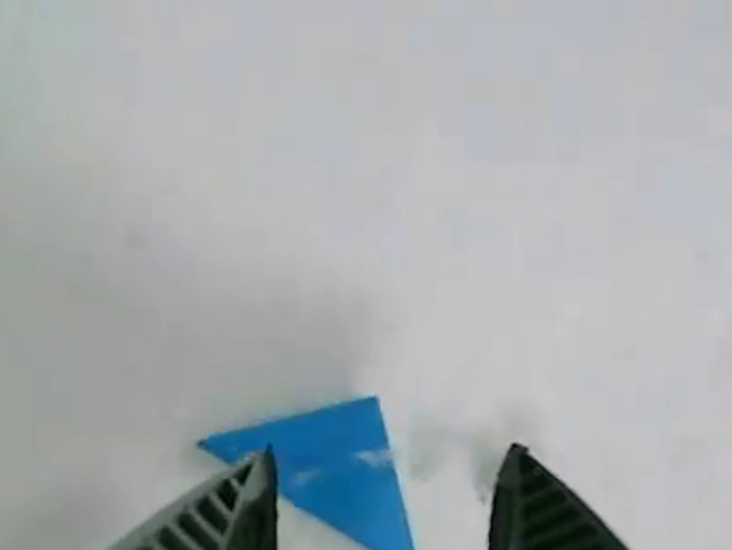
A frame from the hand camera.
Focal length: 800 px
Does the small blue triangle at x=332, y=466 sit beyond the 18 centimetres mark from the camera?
no
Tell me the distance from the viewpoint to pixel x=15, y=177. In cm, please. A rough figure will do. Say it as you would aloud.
fifteen centimetres
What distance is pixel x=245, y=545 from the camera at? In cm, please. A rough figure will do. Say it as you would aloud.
eleven centimetres
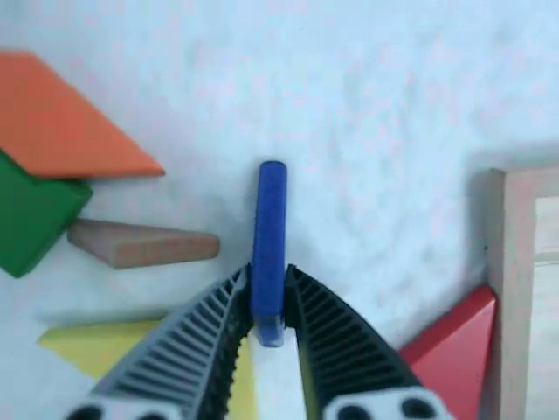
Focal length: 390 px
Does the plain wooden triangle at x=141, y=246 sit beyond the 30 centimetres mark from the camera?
no
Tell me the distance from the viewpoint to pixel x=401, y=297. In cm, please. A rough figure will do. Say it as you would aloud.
thirteen centimetres
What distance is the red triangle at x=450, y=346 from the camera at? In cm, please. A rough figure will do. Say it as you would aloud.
thirteen centimetres
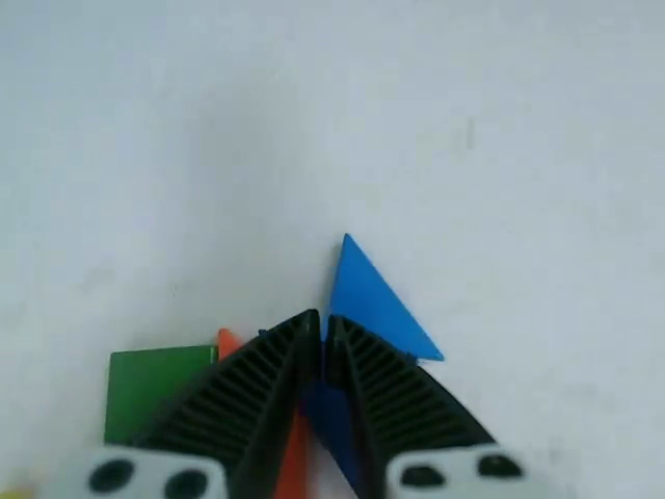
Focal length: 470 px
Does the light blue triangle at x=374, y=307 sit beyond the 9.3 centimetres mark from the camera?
yes
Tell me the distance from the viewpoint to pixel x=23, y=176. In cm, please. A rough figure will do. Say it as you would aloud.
seventeen centimetres
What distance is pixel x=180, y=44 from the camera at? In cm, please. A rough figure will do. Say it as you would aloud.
eighteen centimetres
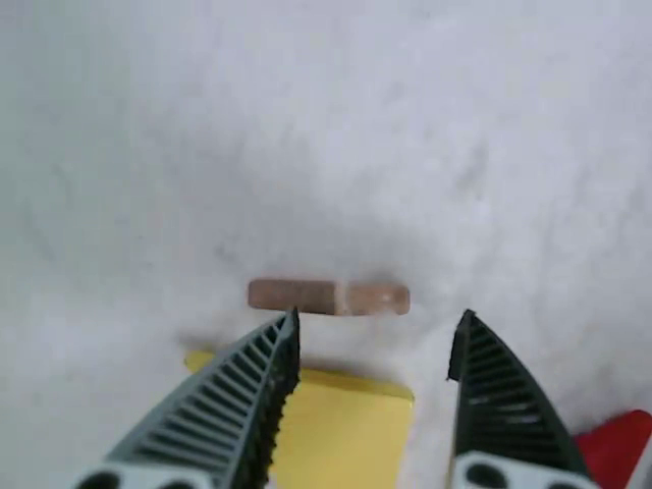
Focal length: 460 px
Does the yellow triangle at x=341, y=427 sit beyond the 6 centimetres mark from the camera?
yes
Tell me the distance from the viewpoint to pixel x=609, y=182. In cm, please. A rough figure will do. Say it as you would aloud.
thirteen centimetres
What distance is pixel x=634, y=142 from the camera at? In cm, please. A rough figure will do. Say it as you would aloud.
thirteen centimetres
